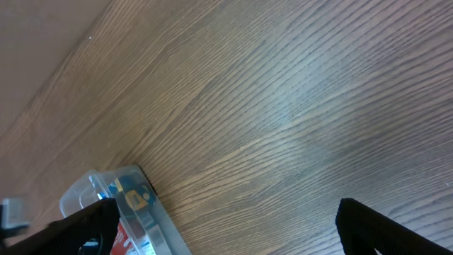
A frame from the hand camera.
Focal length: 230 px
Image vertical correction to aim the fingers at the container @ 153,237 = down
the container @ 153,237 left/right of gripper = left
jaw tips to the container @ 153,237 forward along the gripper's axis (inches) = 8
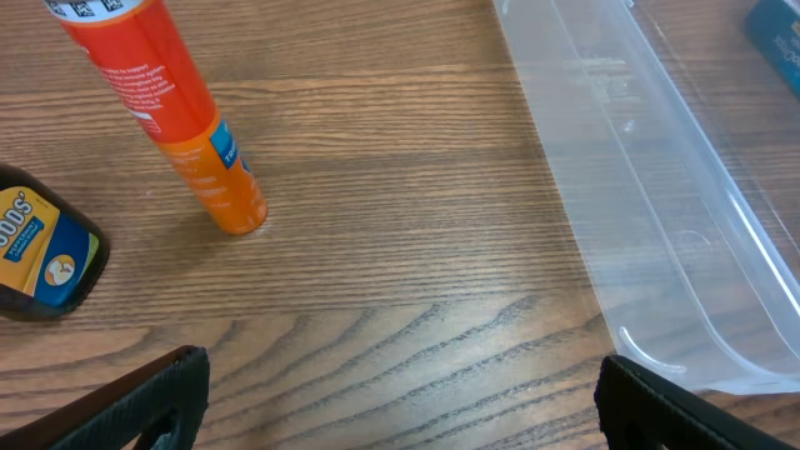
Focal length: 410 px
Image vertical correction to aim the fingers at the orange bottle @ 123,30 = up
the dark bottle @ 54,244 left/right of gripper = left
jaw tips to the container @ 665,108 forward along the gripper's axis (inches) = 8
